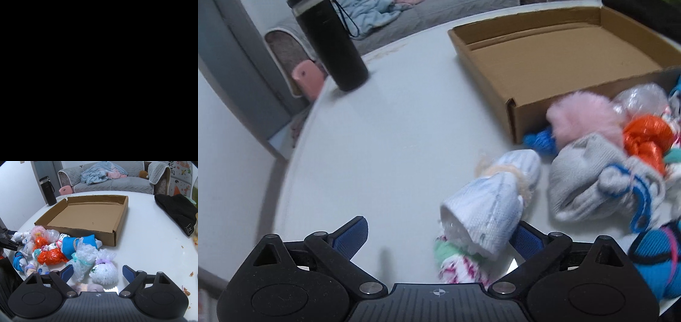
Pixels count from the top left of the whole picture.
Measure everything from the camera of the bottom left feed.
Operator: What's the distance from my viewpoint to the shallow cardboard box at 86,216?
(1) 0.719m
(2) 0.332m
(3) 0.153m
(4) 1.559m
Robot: (2) 0.332m
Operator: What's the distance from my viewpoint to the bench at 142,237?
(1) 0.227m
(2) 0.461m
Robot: (1) 0.227m
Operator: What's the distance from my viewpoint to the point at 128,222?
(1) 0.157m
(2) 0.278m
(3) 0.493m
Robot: (2) 0.278m
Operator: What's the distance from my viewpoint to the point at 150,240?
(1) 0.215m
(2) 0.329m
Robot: (1) 0.215m
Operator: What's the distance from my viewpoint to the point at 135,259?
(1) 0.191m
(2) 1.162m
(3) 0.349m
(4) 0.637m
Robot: (1) 0.191m
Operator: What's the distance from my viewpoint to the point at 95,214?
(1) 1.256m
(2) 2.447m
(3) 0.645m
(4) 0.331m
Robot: (4) 0.331m
